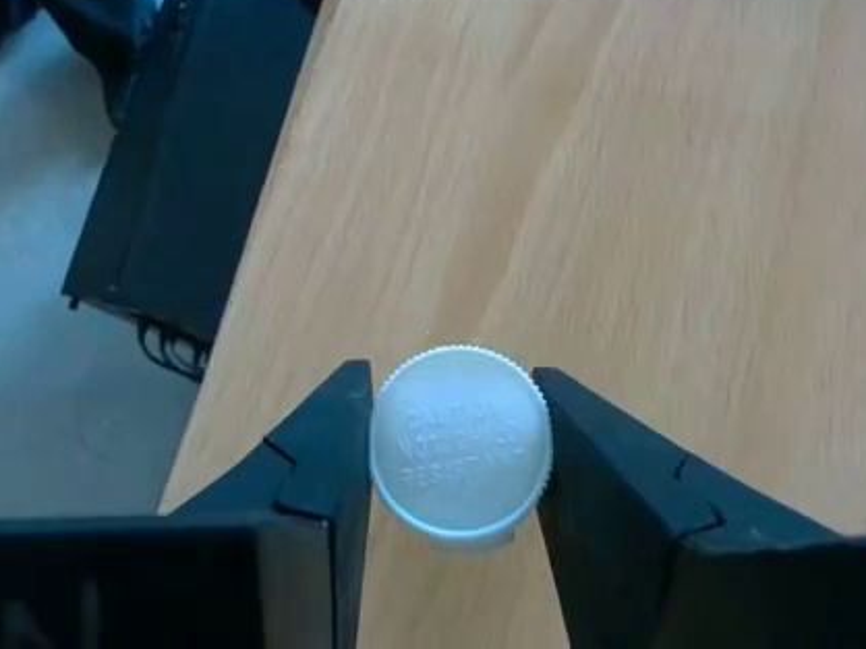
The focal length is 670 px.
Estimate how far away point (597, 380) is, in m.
0.16
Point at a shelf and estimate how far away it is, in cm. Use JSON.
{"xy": [728, 152], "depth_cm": 17.5}
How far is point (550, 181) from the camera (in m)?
0.17
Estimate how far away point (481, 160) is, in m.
0.18
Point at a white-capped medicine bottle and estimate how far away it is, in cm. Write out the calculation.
Location: (458, 438)
Opposite edges: (460, 345), (460, 544)
Size in the image = 544 - 345 = 199 px
True size: about 2.8 cm
Depth = focal length * true size / size in the image = 670 * 2.8 / 199 = 9.4 cm
